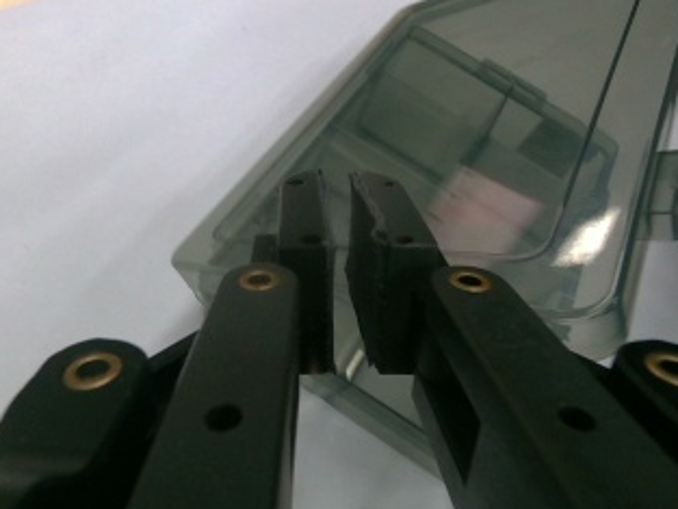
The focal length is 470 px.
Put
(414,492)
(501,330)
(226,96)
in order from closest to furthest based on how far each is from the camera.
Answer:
(501,330) < (414,492) < (226,96)

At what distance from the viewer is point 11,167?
0.21 m

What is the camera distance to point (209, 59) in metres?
0.27

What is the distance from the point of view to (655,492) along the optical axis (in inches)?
1.88

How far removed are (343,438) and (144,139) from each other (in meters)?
0.17

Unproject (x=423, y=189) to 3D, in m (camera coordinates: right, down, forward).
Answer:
(0.047, -0.036, 0.267)

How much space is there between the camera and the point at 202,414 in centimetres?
5.4

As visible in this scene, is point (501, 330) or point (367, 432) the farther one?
point (367, 432)

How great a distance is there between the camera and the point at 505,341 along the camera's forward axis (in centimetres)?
6.8

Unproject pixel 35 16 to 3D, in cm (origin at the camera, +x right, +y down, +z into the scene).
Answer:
(-17.0, -13.4, 25.2)

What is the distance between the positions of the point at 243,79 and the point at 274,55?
3.0cm

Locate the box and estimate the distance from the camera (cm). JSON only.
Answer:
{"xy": [458, 178], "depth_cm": 27.5}

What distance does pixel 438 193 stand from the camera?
0.27 m

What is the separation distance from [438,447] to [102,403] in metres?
0.05

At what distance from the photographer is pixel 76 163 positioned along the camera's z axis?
0.713ft

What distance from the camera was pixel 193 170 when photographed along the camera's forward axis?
233 mm

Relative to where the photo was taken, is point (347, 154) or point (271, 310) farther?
point (347, 154)

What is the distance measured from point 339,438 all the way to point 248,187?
0.12 meters
